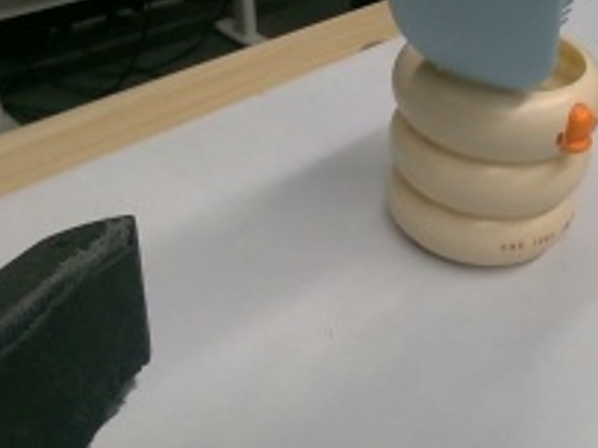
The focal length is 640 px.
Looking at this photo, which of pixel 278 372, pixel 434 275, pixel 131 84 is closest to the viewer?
pixel 278 372

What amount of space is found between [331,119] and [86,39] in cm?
174.4

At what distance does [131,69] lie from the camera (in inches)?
72.49

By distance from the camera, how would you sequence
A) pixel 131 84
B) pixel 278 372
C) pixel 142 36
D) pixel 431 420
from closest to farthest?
pixel 431 420
pixel 278 372
pixel 131 84
pixel 142 36

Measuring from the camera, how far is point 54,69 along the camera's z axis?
184.0 centimetres

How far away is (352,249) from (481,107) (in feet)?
0.35

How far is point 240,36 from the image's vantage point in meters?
1.94

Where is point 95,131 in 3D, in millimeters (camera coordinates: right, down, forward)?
(-137, -64, 460)

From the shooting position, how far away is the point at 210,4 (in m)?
2.19

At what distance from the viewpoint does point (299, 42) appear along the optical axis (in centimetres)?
55.9

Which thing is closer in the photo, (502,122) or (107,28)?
(502,122)

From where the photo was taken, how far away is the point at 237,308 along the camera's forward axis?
0.31 meters

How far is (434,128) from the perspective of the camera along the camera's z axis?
0.905ft

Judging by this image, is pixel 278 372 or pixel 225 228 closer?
pixel 278 372

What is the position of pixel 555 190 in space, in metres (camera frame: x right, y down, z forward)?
(0.120, -0.016, 0.284)

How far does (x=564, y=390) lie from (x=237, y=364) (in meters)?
0.14

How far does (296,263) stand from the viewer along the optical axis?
0.33m

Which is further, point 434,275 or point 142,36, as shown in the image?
point 142,36

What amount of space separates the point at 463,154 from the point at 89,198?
20.9cm

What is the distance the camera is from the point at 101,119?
18.64 inches

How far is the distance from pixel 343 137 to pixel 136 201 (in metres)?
0.13

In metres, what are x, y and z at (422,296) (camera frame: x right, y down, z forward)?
(0.061, 0.035, 0.306)

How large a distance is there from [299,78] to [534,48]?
10.74 inches
